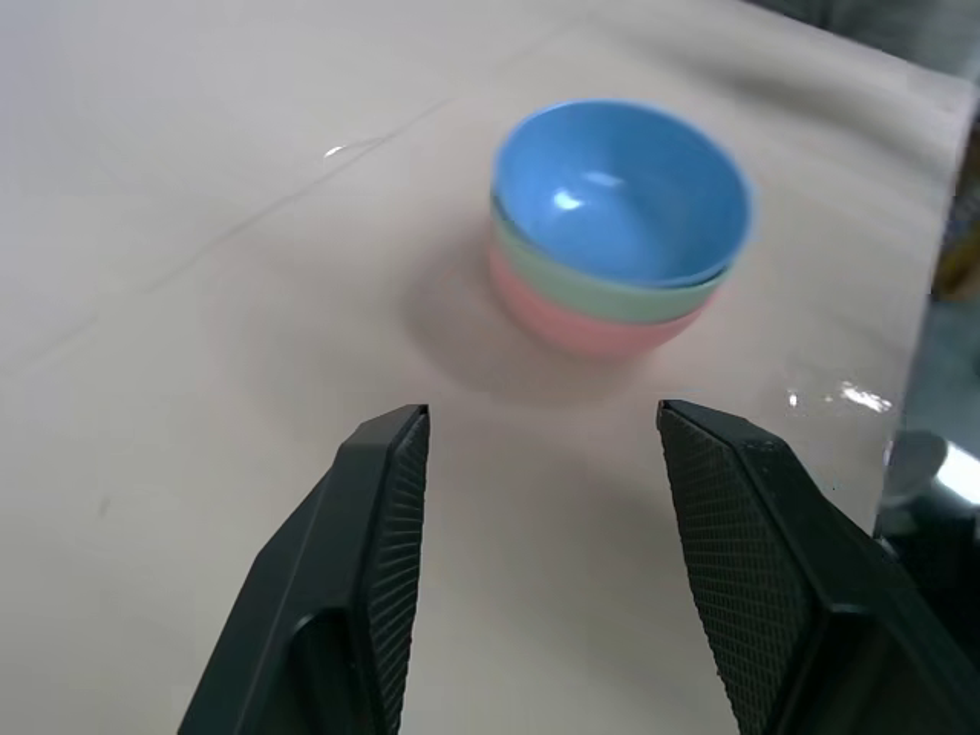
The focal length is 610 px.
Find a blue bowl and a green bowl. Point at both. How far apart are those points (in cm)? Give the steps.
Blue bowl: pixel (610, 184), depth: about 36.3 cm
Green bowl: pixel (604, 299), depth: about 27.1 cm
Gap in the image plane: about 8.3 cm
Depth gap = 36.3 - 27.1 = 9.2 cm
Total distance = sqrt(gap in the image plane^2 + depth gap^2) = sqrt(8.3^2 + 9.2^2) = 12.4 cm
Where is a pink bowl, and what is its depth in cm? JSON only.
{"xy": [584, 336], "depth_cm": 29.0}
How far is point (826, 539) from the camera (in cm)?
6.3
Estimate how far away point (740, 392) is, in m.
0.336
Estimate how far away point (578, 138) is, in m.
0.346
